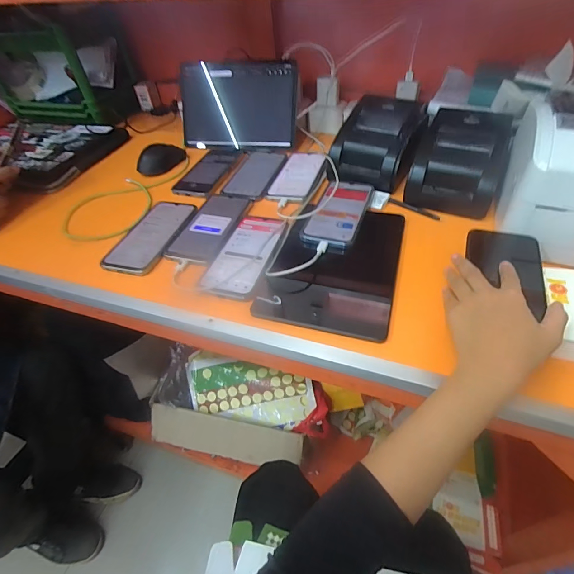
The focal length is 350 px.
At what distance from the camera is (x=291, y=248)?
1.702ft

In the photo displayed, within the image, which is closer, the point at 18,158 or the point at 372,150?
the point at 372,150

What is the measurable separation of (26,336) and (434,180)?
1.024m

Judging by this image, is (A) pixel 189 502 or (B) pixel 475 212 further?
(A) pixel 189 502

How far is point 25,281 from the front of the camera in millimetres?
502

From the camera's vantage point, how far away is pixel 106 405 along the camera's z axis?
0.981 metres

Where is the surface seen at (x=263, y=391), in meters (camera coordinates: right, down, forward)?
(-0.058, 0.259, 0.866)

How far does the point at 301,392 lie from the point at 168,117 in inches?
30.82

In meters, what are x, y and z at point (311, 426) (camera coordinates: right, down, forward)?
(0.059, 0.328, 0.818)

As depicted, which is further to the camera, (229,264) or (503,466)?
(503,466)

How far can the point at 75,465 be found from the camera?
100.1 centimetres

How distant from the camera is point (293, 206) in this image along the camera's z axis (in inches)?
23.40

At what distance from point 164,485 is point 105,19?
123.9 cm

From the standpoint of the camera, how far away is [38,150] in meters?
0.737

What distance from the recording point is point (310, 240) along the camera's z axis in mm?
504

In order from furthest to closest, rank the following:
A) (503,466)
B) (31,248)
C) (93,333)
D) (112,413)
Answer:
(112,413), (503,466), (93,333), (31,248)

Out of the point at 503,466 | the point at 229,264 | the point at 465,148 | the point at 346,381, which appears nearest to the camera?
the point at 346,381

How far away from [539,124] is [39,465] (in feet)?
4.212

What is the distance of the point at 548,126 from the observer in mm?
412

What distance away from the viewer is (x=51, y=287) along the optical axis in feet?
1.621

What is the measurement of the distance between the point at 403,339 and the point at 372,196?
11.20 inches

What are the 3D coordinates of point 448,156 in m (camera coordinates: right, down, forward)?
(0.249, -0.201, 0.537)

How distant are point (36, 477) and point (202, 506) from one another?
1.497 ft
